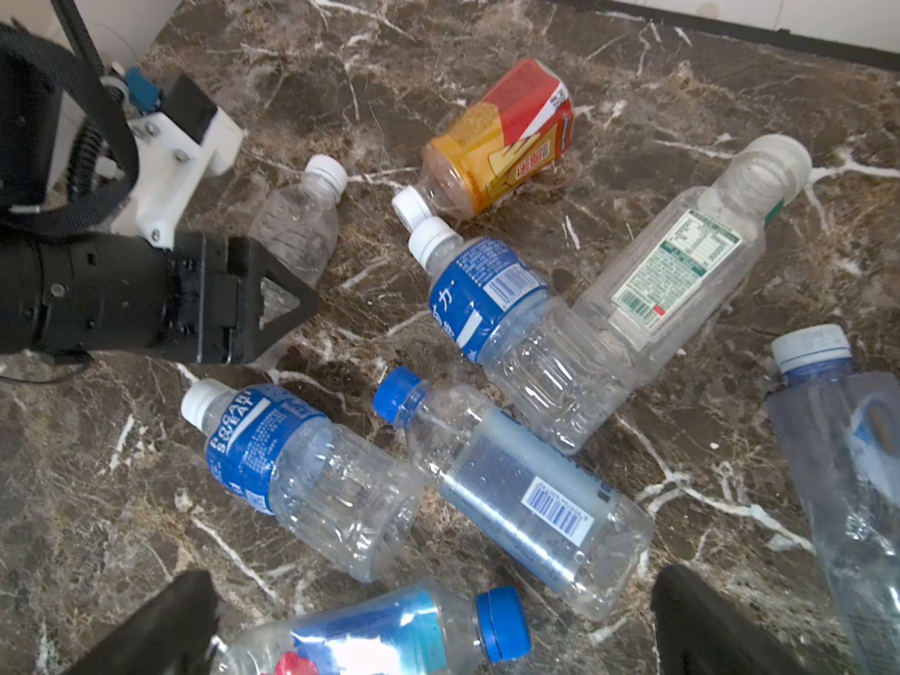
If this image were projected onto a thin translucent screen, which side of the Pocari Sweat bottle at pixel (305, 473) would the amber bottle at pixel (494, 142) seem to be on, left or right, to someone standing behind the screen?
left
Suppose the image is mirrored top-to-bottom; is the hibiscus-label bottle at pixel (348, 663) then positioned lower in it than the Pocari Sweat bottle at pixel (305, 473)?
no
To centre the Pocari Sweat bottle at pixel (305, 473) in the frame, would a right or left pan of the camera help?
left
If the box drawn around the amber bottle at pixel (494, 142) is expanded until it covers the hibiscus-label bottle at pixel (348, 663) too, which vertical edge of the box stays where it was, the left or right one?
right
